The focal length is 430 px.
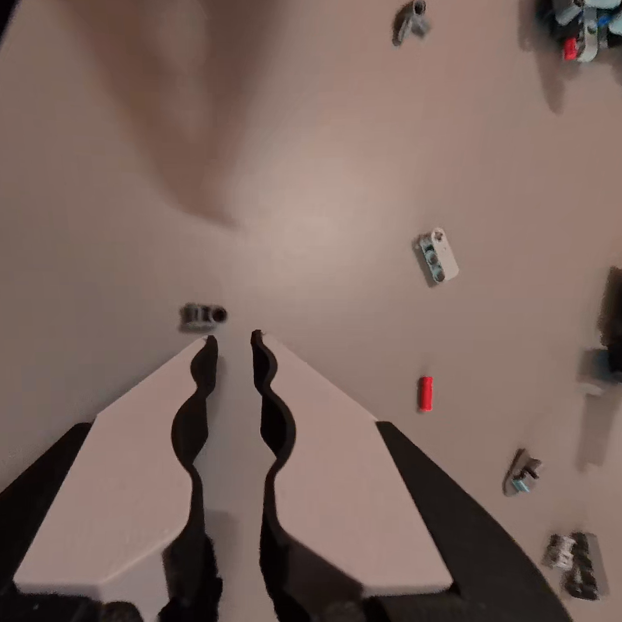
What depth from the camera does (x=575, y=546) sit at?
23.0cm

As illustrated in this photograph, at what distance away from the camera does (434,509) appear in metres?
0.07

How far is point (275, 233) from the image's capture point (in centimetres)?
18.2

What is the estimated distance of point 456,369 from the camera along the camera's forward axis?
0.21 meters

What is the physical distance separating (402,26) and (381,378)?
14.9cm

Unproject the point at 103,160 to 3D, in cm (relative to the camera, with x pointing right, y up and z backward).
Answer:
(-7.6, 5.3, -15.6)

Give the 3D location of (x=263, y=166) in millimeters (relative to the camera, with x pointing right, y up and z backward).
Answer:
(-21, 56, -184)

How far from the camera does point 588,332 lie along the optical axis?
251mm

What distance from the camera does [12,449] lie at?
0.13m

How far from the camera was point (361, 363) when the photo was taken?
192 millimetres

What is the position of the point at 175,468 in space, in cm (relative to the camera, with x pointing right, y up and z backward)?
(-2.6, -3.0, -7.5)

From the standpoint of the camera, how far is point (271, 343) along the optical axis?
12.5 centimetres

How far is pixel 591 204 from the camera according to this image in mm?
260
